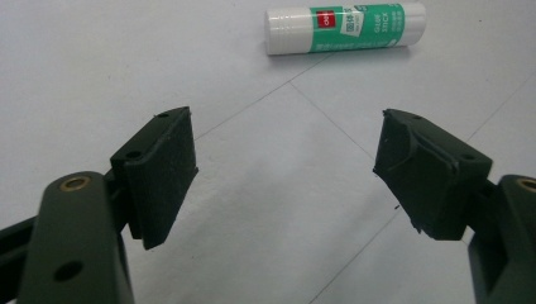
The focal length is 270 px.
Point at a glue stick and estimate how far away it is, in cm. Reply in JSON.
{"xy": [328, 28], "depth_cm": 15.9}
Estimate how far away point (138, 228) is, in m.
0.078
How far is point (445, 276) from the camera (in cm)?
11.7
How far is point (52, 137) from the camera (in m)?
0.142
